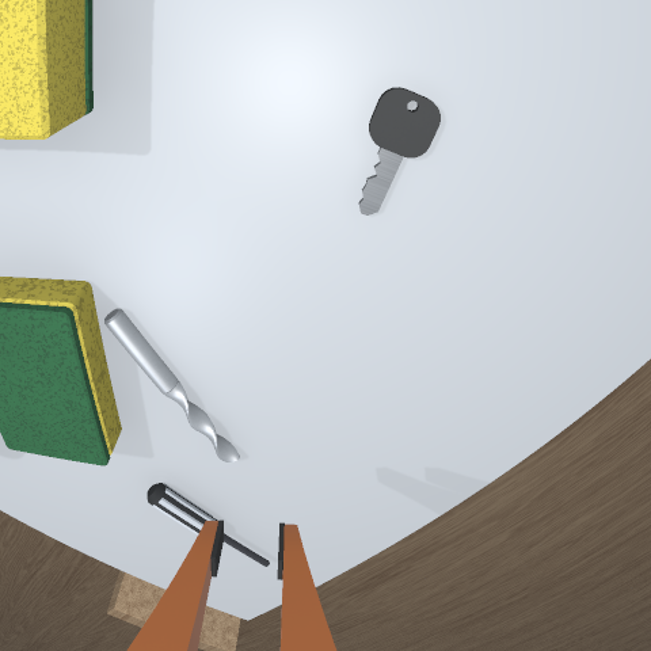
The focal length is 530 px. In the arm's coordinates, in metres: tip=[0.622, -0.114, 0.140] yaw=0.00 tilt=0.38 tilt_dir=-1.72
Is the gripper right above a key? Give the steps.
Key: at (398, 140)
Spot straight below the gripper: (276, 364)
Error right in the image ≈ 0.042 m
Error up in the image ≈ 0.105 m
Image right, in the arm's axes = (cos(yaw), sin(yaw)) = (cos(0.00), sin(0.00)) = (1.000, 0.000)
Image up, in the arm's axes = (-sin(yaw), cos(yaw)) = (0.000, 1.000)
Move = error right × image right + error up × image up = 0.042 × (1.000, 0.000) + 0.105 × (0.000, 1.000) = (0.042, 0.105) m
Target = tip + move = (0.622, -0.114) + (0.042, 0.105) = (0.664, -0.009) m
Distance to move = √(0.042² + 0.105²) = 0.113 m
Lined up (within 0.02 m)? 0.113 ≥ 0.02, so no
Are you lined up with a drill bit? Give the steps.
Drill bit: at (166, 380)
Spot straight below the gripper: (276, 364)
Error right in the image ≈ -0.050 m
Error up in the image ≈ -0.007 m
Image right, in the arm's axes = (cos(yaw), sin(yaw)) = (cos(0.00), sin(0.00)) = (1.000, 0.000)
Image up, in the arm's axes = (-sin(yaw), cos(yaw)) = (0.000, 1.000)
Move = error right × image right + error up × image up = -0.050 × (1.000, 0.000) + (-0.007) × (0.000, 1.000) = (-0.050, -0.007) m
Target = tip + move = (0.622, -0.114) + (-0.050, -0.007) = (0.572, -0.121) m
Distance to move = √((-0.050)² + (-0.007)²) = 0.050 m
Lined up (within 0.02 m)? 0.050 ≥ 0.02, so no
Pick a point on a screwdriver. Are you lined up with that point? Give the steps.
Screwdriver: at (190, 516)
Spot straight below the gripper: (276, 364)
Error right in the image ≈ -0.049 m
Error up in the image ≈ -0.112 m
Image right, in the arm's axes = (cos(yaw), sin(yaw)) = (cos(0.00), sin(0.00)) = (1.000, 0.000)
Image up, in the arm's axes = (-sin(yaw), cos(yaw)) = (0.000, 1.000)
Move = error right × image right + error up × image up = -0.049 × (1.000, 0.000) + (-0.112) × (0.000, 1.000) = (-0.049, -0.112) m
Target = tip + move = (0.622, -0.114) + (-0.049, -0.112) = (0.573, -0.226) m
Distance to move = √((-0.049)² + (-0.112)²) = 0.122 m
Lined up (within 0.02 m)? 0.122 ≥ 0.02, so no
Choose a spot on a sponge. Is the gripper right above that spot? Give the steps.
Sponge: at (41, 365)
Spot straight below the gripper: (276, 364)
Error right in the image ≈ -0.101 m
Error up in the image ≈ 0.012 m
Image right, in the arm's axes = (cos(yaw), sin(yaw)) = (cos(0.00), sin(0.00)) = (1.000, 0.000)
Image up, in the arm's axes = (-sin(yaw), cos(yaw)) = (0.000, 1.000)
Move = error right × image right + error up × image up = -0.101 × (1.000, 0.000) + 0.012 × (0.000, 1.000) = (-0.101, 0.012) m
Target = tip + move = (0.622, -0.114) + (-0.101, 0.012) = (0.521, -0.102) m
Distance to move = √((-0.101)² + 0.012²) = 0.102 m
Lined up (within 0.02 m)? 0.102 ≥ 0.02, so no
